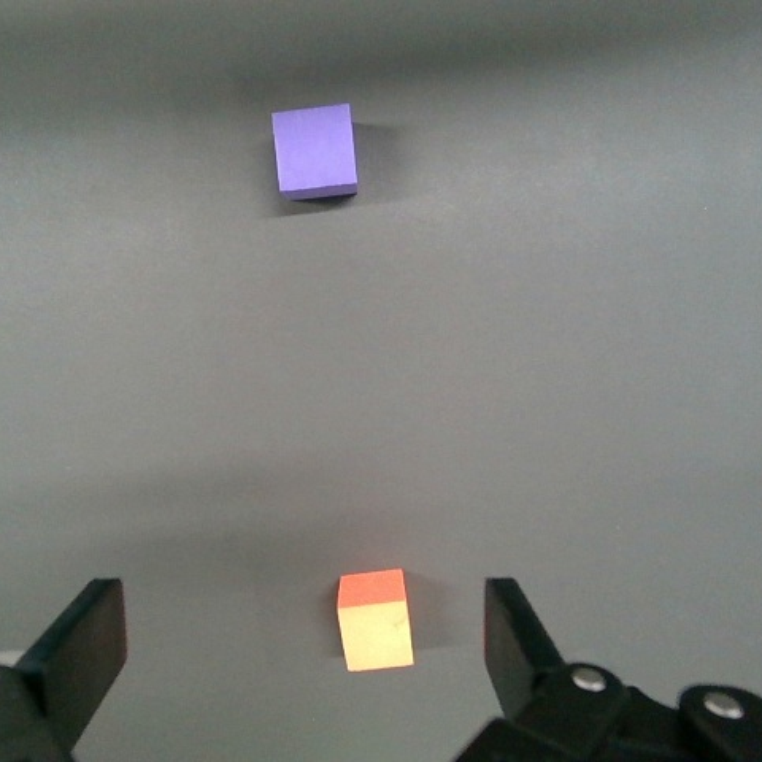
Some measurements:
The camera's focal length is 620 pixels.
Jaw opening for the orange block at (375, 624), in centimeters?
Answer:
Probably around 6.3 cm.
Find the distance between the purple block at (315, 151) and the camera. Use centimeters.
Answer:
Approximately 48.1 cm.
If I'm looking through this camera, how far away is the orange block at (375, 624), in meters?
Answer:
Close to 0.541 m.
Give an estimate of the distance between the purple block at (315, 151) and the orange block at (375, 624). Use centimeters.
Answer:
Roughly 40.3 cm.
